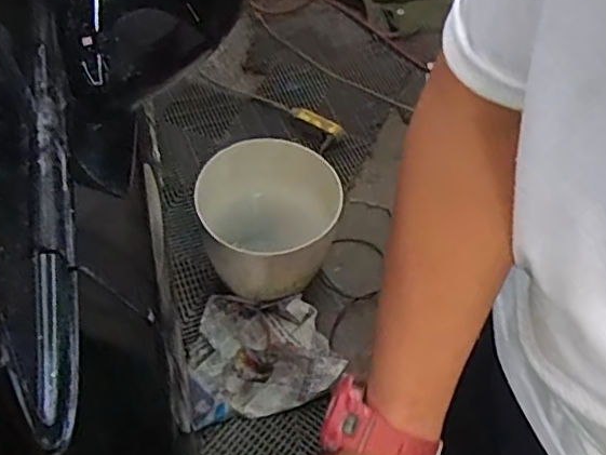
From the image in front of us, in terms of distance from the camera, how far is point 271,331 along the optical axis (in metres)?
1.459

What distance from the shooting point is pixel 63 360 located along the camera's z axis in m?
0.432

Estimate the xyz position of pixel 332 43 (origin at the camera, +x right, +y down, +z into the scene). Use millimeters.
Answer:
(99, -622, 2138)

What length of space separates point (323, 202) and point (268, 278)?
1.209 feet

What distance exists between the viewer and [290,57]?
2.057 m

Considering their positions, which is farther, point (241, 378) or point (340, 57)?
point (340, 57)

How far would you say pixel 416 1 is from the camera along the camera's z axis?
91.64 inches

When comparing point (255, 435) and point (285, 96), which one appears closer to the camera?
point (255, 435)

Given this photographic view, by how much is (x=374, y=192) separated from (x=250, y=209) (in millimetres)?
411

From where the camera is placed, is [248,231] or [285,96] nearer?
[248,231]

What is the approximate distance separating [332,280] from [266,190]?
0.897 feet

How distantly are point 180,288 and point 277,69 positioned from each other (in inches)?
33.37

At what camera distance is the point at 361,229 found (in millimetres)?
1712

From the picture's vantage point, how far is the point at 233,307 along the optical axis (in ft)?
4.910

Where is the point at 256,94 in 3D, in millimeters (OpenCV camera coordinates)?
(-145, -415, 1975)

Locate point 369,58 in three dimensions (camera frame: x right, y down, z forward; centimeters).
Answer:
(22.1, -55.6, 208.1)

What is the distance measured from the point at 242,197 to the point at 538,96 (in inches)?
47.68

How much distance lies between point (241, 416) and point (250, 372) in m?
0.113

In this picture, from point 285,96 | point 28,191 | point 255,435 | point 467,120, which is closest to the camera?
point 467,120

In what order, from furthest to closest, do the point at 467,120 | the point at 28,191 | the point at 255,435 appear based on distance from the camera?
the point at 255,435, the point at 28,191, the point at 467,120

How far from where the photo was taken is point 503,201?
377mm

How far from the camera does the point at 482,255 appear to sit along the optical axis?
0.384m

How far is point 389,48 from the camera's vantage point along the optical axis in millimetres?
2131
